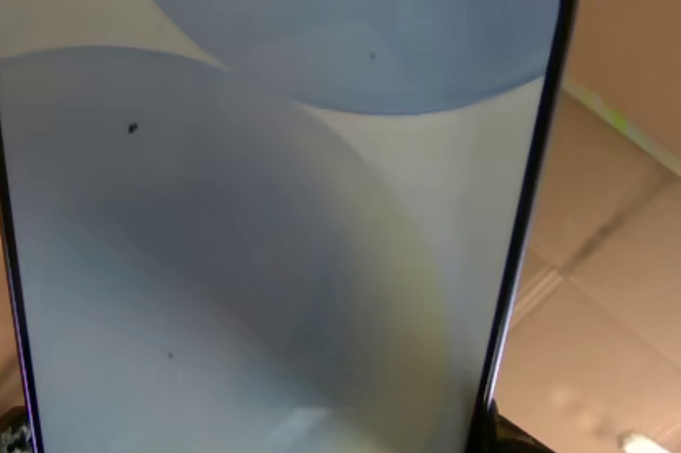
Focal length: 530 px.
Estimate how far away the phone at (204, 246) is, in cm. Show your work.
True span ≈ 7.7 cm
Endpoints: (5, 246), (523, 246)
Apparent span = 523 - 5 = 518 px
Depth = focal length * true span / apparent span = 530 * 7.7 / 518 = 7.9 cm
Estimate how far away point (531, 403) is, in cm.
88.8
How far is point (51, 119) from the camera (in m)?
0.07
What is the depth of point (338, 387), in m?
0.09
